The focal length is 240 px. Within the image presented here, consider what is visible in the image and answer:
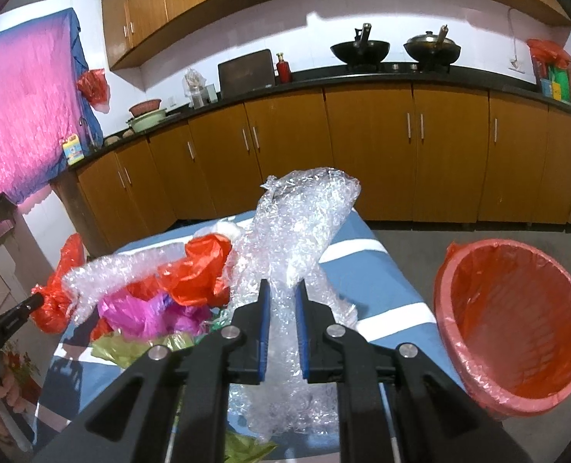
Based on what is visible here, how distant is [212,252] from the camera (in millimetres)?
217

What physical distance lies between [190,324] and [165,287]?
0.05 meters

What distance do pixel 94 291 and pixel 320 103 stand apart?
3.326 ft

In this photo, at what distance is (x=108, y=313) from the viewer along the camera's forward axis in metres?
0.18

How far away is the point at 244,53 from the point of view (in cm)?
131.7

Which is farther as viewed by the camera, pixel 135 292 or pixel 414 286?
pixel 414 286

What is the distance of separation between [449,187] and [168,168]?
5.313ft

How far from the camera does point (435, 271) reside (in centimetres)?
86.6

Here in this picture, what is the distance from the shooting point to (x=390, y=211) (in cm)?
108.9

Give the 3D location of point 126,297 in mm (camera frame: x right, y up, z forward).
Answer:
(-167, -70, 203)

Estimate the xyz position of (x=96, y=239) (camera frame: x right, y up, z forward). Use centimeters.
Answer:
(-119.9, -5.8, 115.3)

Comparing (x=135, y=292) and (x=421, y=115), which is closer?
(x=135, y=292)

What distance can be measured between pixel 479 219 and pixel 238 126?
4.364 ft

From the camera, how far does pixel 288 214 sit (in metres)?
0.14

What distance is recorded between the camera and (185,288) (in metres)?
0.20

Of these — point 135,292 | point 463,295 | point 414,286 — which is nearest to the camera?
point 135,292

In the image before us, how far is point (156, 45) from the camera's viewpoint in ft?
4.11

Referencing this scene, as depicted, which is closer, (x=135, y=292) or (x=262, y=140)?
(x=135, y=292)

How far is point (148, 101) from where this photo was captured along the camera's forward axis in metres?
1.48

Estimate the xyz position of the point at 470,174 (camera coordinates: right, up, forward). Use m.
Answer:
(0.857, 0.262, 0.828)

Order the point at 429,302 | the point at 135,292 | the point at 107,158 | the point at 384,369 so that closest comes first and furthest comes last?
the point at 384,369 → the point at 135,292 → the point at 429,302 → the point at 107,158

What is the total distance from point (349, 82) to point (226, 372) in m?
1.04

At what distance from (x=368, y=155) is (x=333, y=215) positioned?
953mm
